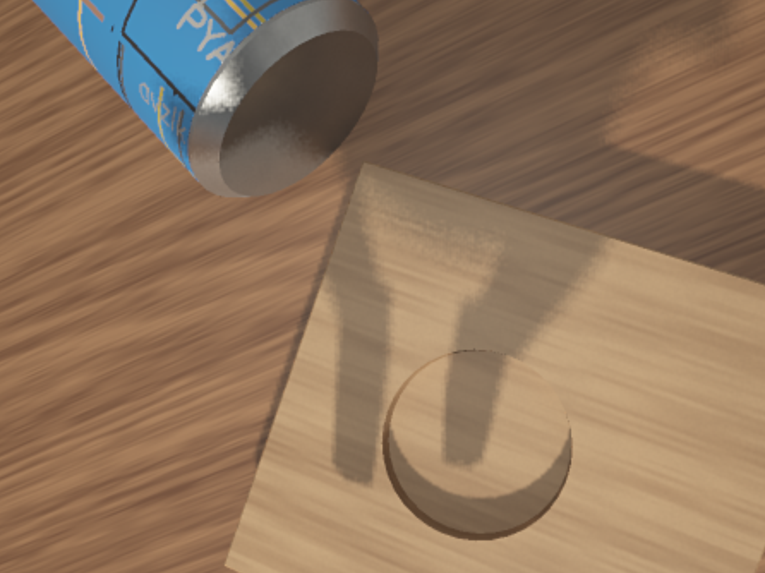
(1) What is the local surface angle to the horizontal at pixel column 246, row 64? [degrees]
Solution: roughly 45°
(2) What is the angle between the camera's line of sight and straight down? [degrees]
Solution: roughly 16°
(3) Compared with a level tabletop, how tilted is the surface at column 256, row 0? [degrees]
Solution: roughly 20°
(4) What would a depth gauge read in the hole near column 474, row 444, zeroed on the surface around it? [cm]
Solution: roughly 0.7 cm
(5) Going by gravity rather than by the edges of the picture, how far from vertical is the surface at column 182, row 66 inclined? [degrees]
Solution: roughly 70°
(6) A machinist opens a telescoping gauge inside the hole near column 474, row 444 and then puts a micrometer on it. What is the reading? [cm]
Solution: roughly 4.2 cm
